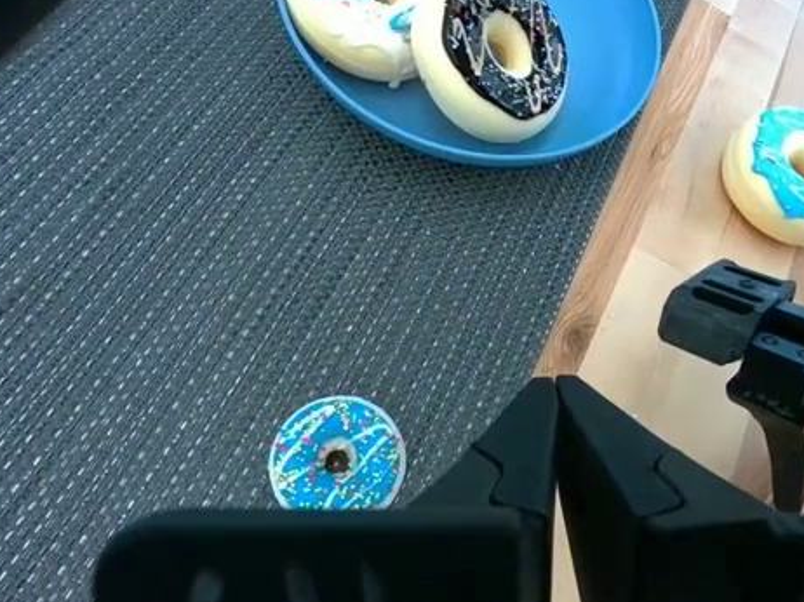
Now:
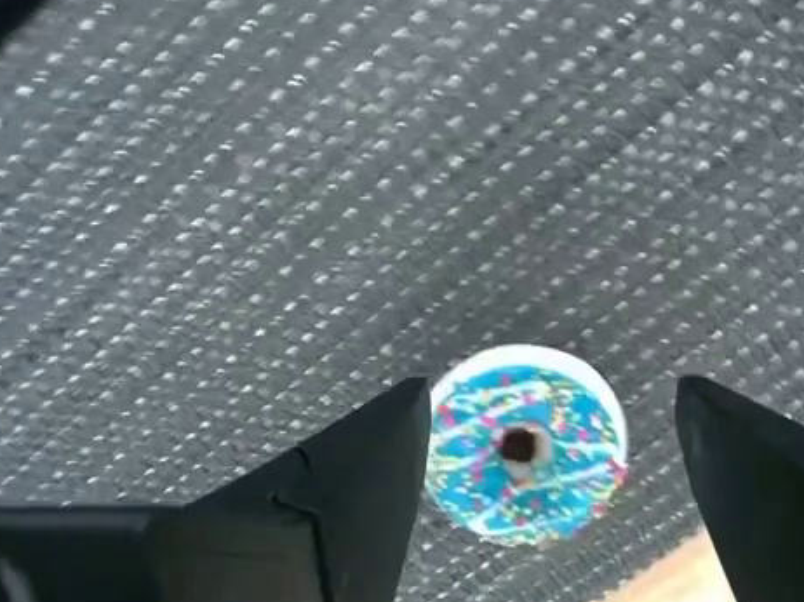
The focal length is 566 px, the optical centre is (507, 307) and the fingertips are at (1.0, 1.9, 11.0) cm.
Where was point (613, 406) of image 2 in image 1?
[371, 405]
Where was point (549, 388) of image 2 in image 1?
[333, 407]
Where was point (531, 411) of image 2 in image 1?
[329, 424]
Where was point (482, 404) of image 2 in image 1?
[299, 430]
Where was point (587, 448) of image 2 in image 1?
[369, 430]
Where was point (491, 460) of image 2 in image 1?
[320, 470]
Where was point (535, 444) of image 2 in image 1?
[347, 456]
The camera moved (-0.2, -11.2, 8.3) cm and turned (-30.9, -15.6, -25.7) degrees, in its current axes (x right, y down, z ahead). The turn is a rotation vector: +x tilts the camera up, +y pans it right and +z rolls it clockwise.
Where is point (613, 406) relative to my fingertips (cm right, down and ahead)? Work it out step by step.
Same point in image 1: (371, 405)
Lens distortion: small
Corrected for the turn = (371, 405) rotated by (30.9, 15.6, 25.7) degrees = (564, 61)
Shift in y = 61 − 406 = -345 px
Pixels from centre = 61 − 307 = -246 px
Depth = (focal length × move down − pixels from centre × move ahead) ÷ shift = (566 × (-11.2) − (-246) × 8.3) ÷ (-345) = (-6339.2 − (-2041.8)) ÷ (-345) = -4297.4 ÷ (-345) = 12.5 cm
Right of the camera = (x − centre x) × depth ÷ focal length = (613 − 507) × 12.5 ÷ 566 = 2.3 cm
Down from the camera = (y − centre y) × depth ÷ focal length = (406 − 307) × 12.5 ÷ 566 = 2.2 cm
From the fingertips = (right, down, depth) − fingertips = (2.3, 2.2, 12.5) − (1.0, 1.9, 11.0) = (1.3, 0.3, 1.5) cm
Between the fingers? maybe
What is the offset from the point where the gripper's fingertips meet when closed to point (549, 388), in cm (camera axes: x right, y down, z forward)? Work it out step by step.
Same point in image 1: (333, 407)
Lens distortion: small
Corrected for the turn = (333, 407) rotated by (30.9, 15.6, 25.7) degrees = (528, 47)
Shift in y = 47 − 388 = -341 px
Pixels from centre = 47 − 307 = -260 px
Depth = (focal length × move down − pixels from centre × move ahead) ÷ shift = (566 × (-11.2) − (-260) × 8.3) ÷ (-341) = (-6339.2 − (-2158)) ÷ (-341) = -4181.2 ÷ (-341) = 12.3 cm
Right of the camera = (x − centre x) × depth ÷ focal length = (549 − 507) × 12.3 ÷ 566 = 0.9 cm
Down from the camera = (y − centre y) × depth ÷ focal length = (388 − 307) × 12.3 ÷ 566 = 1.8 cm
From the fingertips = (right, down, depth) − fingertips = (0.9, 1.8, 12.3) − (1.0, 1.9, 11.0) = (-0.1, -0.1, 1.3) cm
Between the fingers? maybe
